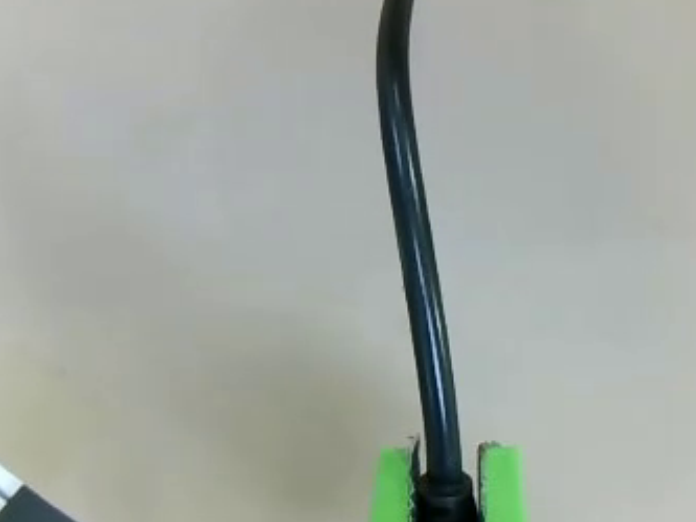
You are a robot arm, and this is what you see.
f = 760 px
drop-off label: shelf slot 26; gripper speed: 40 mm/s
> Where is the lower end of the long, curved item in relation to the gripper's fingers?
Its lower end is between the two green fingers.
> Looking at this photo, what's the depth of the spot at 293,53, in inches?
11.0 inches
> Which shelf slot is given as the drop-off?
Slot 26
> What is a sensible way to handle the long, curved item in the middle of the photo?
Grip it gently, without kinking it
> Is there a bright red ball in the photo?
No, there is no bright red ball in view.
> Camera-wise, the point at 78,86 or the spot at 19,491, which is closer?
The point at 78,86
